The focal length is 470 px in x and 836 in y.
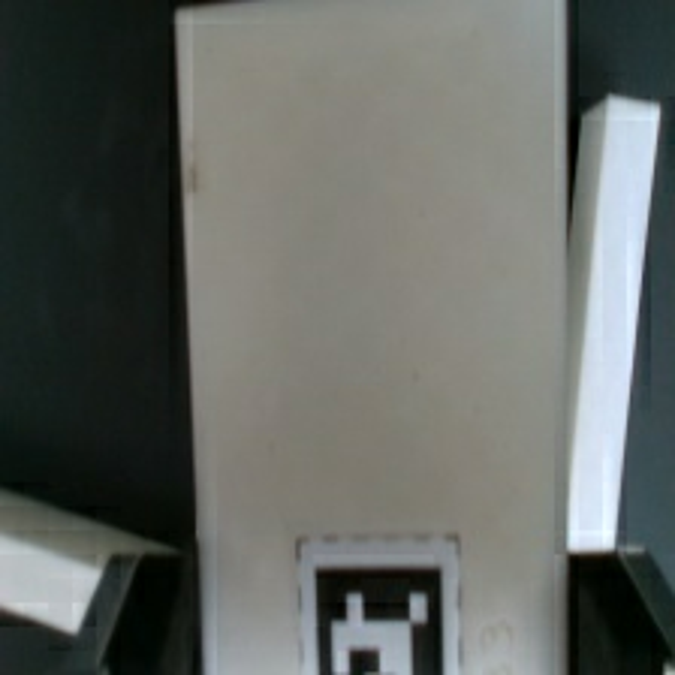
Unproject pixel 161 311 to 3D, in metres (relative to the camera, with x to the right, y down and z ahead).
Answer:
(-0.093, -0.006, 0.245)

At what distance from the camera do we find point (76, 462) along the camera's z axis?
0.827ft

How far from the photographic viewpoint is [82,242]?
24.7 centimetres

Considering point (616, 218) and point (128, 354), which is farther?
point (128, 354)

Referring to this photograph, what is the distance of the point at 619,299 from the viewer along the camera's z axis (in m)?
0.20

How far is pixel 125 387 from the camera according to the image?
24.9 centimetres

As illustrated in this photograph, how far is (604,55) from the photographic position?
22.2cm

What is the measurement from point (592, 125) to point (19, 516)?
28.3cm

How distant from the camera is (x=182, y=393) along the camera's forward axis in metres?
0.25

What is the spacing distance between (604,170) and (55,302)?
0.27 meters

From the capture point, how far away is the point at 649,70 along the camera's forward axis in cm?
22.0

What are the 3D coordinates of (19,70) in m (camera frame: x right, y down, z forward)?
(-0.165, -0.075, 0.243)

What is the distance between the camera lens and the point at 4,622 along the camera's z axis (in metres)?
0.23

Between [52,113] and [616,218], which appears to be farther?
[52,113]

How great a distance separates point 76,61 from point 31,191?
0.04 m

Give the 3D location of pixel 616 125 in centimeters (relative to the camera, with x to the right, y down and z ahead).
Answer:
(11.3, -4.8, 19.6)

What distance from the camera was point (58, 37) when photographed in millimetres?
241

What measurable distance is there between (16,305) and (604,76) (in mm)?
300

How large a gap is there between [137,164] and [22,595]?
0.406 ft

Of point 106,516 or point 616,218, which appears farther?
point 106,516

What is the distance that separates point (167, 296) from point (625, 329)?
0.21 m
